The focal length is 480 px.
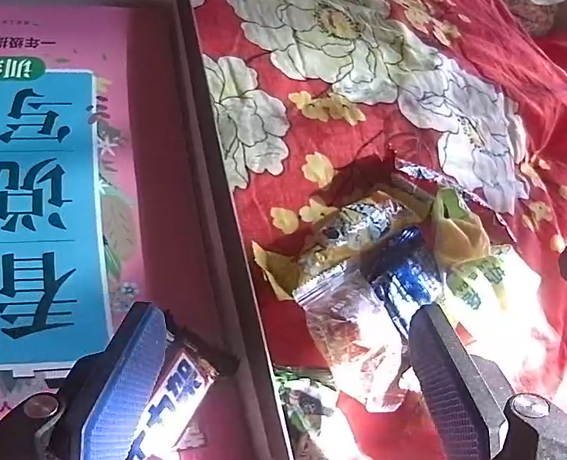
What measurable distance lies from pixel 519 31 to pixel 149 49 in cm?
48.8

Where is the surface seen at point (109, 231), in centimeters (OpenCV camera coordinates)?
(-8.3, 0.2, 21.8)

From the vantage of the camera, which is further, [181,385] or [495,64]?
[495,64]

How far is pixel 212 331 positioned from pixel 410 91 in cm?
22.4

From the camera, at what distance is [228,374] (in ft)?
0.678

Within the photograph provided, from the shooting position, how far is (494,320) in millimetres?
253

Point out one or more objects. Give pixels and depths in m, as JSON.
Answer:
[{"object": "grey shallow box", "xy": [224, 200], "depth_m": 0.221}, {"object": "dark chocolate bar", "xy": [178, 393], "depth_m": 0.178}]

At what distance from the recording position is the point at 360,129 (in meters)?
0.300

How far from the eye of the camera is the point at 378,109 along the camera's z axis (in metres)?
0.313

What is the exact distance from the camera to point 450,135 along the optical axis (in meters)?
0.328

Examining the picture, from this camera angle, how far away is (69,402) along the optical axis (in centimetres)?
8.0

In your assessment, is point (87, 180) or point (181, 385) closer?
point (181, 385)

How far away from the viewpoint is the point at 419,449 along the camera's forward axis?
22.6cm

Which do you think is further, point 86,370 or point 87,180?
point 87,180

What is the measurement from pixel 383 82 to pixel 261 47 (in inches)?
3.66

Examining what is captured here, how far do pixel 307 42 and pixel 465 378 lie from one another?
29.9cm

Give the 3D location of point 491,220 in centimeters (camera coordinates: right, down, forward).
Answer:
(13.4, -0.4, 28.7)

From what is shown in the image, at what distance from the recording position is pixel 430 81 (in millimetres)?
341
